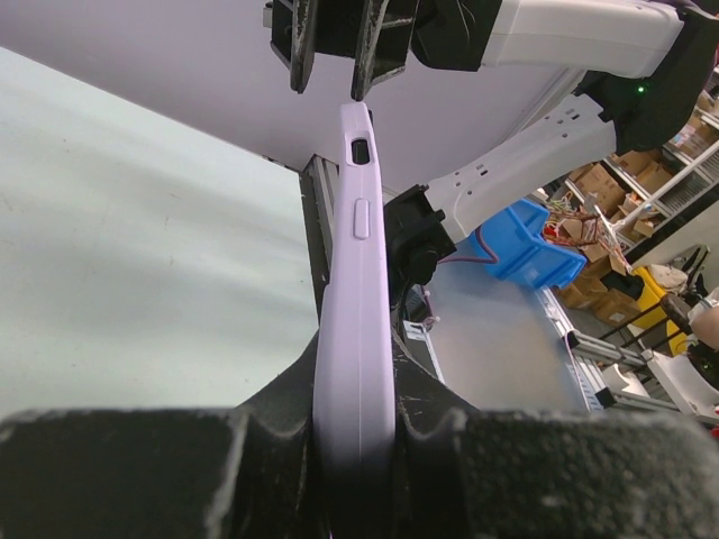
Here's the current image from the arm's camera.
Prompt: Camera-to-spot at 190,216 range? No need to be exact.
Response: 50 centimetres

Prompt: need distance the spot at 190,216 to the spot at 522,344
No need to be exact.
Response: 57 centimetres

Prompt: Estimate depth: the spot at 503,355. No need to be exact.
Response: 68 centimetres

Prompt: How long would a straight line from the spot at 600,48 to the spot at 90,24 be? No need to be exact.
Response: 62 centimetres

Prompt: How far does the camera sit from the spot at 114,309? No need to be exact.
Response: 36 centimetres

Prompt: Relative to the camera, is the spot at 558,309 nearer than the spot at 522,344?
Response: nope

